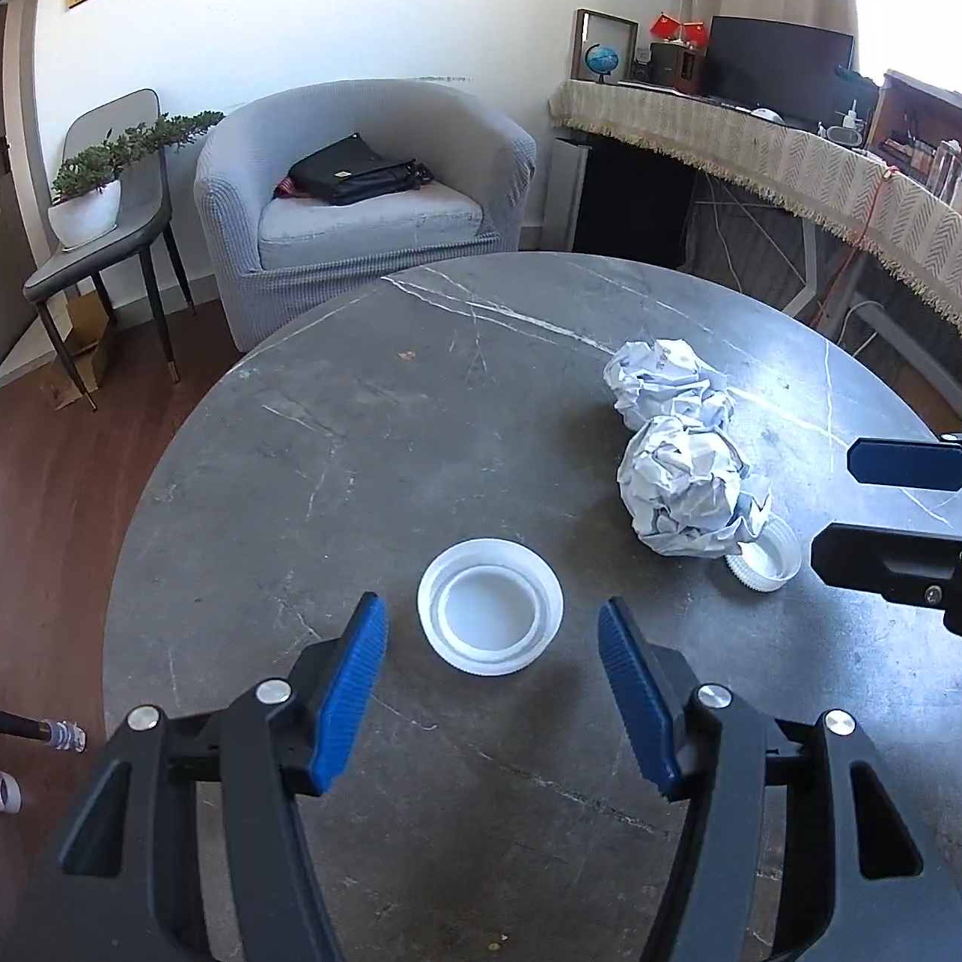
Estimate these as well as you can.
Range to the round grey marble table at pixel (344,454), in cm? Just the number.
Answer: 17.0
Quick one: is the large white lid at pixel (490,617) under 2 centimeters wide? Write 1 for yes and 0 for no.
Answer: 0
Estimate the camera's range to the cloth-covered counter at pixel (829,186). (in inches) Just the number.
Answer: 20.7
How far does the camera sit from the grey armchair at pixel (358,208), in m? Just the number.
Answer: 0.828
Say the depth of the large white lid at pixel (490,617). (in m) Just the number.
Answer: 0.128
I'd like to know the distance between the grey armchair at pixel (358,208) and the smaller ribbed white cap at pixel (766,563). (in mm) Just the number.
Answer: 1000
